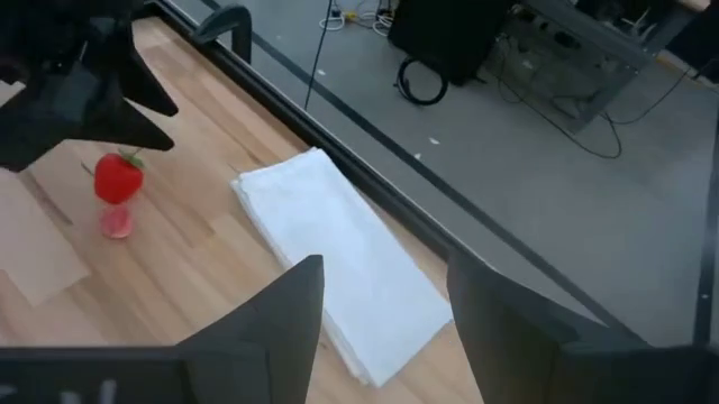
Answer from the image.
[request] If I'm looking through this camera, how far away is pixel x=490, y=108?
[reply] Approximately 2176 millimetres.
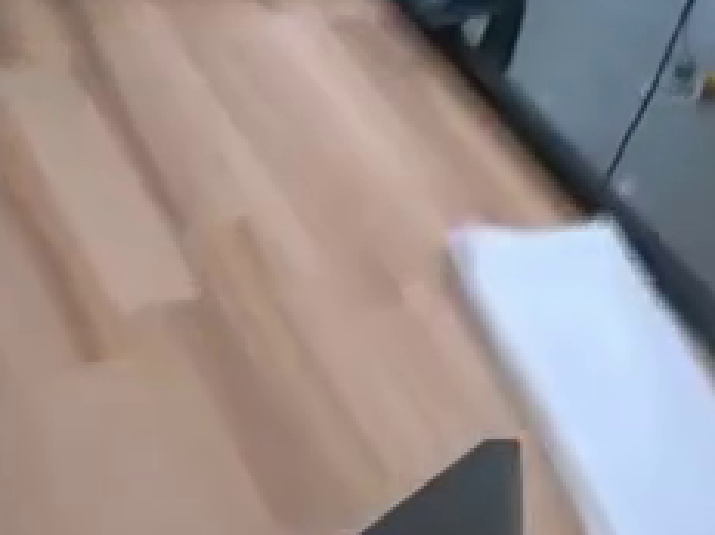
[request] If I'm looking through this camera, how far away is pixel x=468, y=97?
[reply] Approximately 710 millimetres.
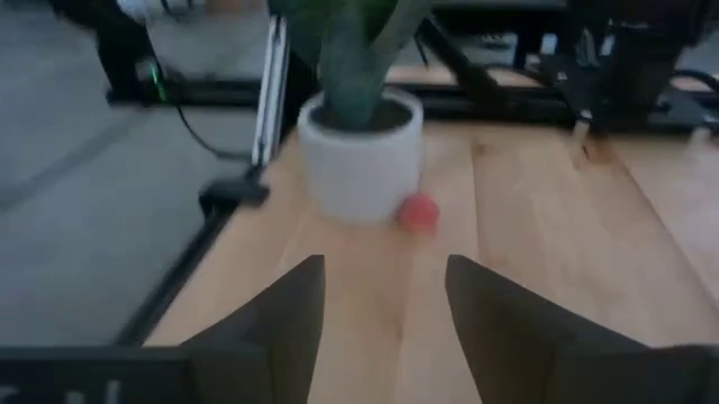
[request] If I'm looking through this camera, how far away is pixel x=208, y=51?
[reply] Approximately 2677 millimetres.
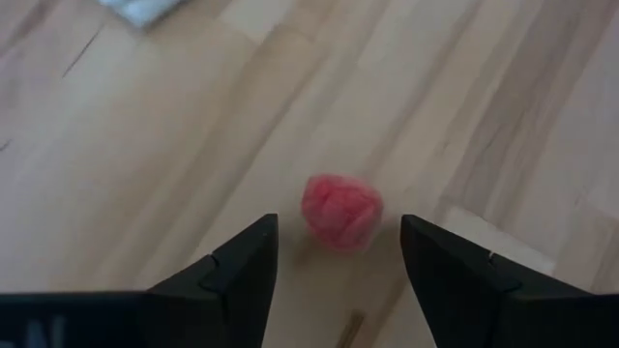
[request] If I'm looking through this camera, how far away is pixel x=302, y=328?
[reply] Approximately 104 millimetres.
